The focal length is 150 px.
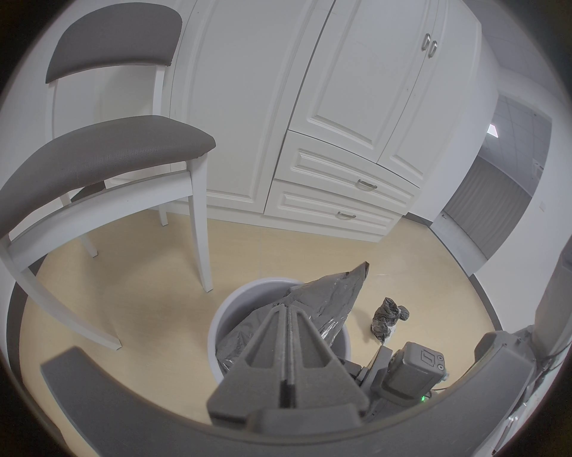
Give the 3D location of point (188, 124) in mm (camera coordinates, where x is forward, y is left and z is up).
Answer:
(394, 317, 346)

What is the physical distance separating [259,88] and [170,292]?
2.220ft

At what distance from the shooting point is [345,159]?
1.768 ft

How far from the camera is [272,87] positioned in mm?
360

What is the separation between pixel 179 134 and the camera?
17.2cm

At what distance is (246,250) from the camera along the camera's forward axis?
0.614 m

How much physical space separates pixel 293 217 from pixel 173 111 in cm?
63.2

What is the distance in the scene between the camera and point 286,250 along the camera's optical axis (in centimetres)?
67.8

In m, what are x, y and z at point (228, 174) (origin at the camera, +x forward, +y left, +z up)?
(0.542, 0.211, 0.206)

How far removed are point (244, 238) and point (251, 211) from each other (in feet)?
0.402

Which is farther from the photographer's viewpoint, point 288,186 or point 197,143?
point 288,186

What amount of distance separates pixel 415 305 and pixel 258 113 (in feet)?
3.680

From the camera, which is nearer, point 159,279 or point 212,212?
point 159,279

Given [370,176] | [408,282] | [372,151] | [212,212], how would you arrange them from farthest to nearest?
[408,282] > [212,212] > [370,176] > [372,151]

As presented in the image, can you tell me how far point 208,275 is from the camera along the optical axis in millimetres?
386

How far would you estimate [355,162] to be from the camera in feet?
1.799

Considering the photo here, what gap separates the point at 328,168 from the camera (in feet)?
1.833

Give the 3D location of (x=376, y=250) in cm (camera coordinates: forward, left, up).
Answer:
(89.7, -58.0, -13.3)

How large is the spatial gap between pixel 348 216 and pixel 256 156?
20.61 inches

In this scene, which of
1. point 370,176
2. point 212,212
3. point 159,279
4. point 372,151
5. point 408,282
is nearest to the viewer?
point 159,279

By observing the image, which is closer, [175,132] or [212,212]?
[175,132]

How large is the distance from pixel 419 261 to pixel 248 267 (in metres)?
1.276

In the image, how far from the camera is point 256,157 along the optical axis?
1.686ft
